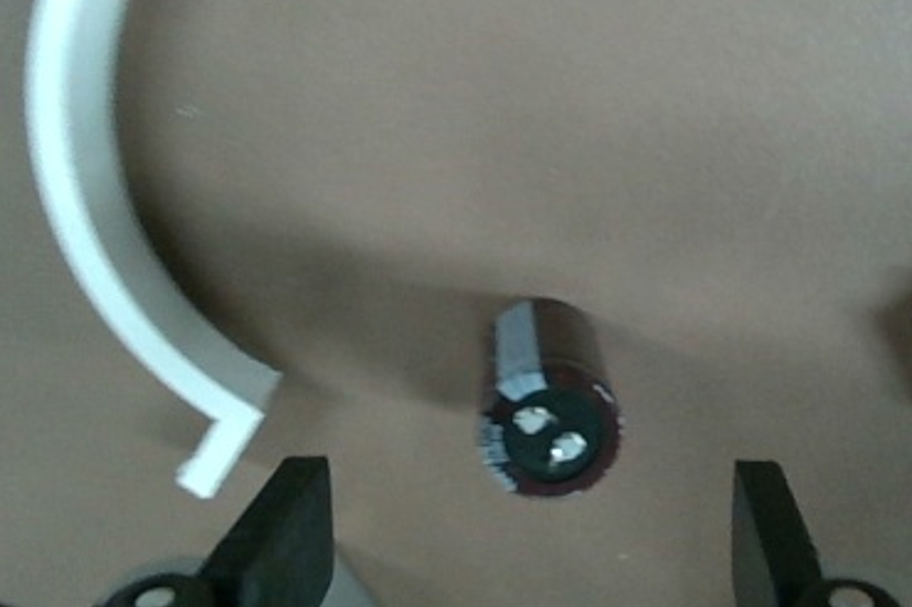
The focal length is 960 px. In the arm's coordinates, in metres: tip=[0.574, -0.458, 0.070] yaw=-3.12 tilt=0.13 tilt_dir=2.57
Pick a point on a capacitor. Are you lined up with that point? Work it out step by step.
Capacitor: pixel (550, 410)
Going straight down, the gripper lands at: (522, 454)
Gap right in the image: about 0.006 m
Gap up in the image: about 0.009 m
Image right, in the arm's axes = (cos(yaw), sin(yaw)) = (cos(-3.12), sin(-3.12)) = (-1.000, -0.022)
Image up, in the arm's axes = (-sin(yaw), cos(yaw)) = (0.022, -1.000)
Move = gap right * image right + gap up * image up = 0.006 * (-1.000, -0.022) + 0.009 * (0.022, -1.000) = (-0.006, -0.009) m
Target = tip + move = (0.574, -0.458) + (-0.006, -0.009) = (0.568, -0.467) m
Length of the move = sqrt((-0.006)^2 + (-0.009)^2) = 0.011 m
Lined up (within 0.02 m)? 0.011 < 0.02, so yes
